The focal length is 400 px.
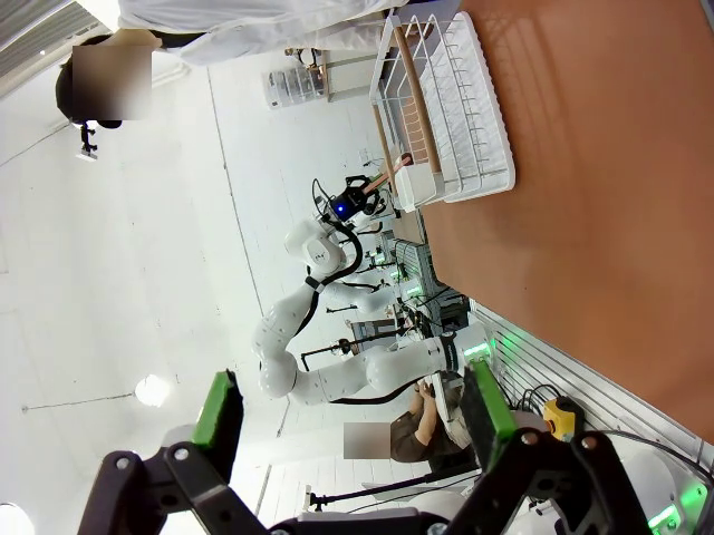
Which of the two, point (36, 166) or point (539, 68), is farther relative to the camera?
point (36, 166)

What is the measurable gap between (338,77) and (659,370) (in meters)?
3.82

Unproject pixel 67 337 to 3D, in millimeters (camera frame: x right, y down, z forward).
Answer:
(-2930, 625, 3287)

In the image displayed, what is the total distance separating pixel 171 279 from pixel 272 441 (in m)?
1.84

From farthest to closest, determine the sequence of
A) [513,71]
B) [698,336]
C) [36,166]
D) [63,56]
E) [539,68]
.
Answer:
[36,166], [63,56], [513,71], [539,68], [698,336]

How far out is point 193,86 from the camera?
336.6 cm

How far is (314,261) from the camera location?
1.08 meters

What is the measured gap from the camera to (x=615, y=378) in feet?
1.35

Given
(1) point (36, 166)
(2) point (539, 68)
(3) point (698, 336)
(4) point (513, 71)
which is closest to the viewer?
(3) point (698, 336)

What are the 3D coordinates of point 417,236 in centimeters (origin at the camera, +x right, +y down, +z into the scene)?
(32.1, -20.5, 212.1)

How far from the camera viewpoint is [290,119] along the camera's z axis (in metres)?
3.58

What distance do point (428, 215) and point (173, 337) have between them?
316.8cm

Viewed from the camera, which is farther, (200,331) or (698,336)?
(200,331)

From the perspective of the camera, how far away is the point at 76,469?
307.8 cm

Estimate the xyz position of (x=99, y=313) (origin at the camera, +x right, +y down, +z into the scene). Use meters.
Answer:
(-2.566, 0.383, 3.425)

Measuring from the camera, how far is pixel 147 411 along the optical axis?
11.854 feet

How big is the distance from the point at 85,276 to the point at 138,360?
3.280ft

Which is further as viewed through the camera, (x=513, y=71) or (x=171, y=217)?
(x=171, y=217)

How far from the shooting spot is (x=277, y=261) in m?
3.72

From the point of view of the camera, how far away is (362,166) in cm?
381.2

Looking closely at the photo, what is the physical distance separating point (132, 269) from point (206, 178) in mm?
1139

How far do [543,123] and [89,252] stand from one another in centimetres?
406.3

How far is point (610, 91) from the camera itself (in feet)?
1.02
